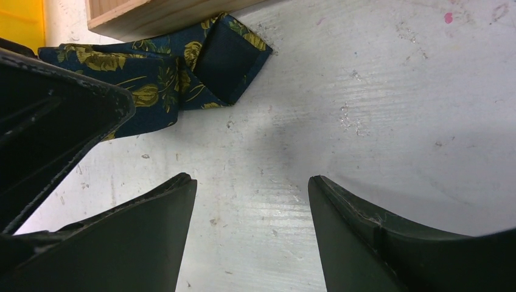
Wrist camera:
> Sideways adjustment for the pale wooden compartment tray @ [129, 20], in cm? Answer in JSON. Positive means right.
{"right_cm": -9.2}
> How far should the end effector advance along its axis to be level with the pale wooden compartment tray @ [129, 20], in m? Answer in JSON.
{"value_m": 0.117}
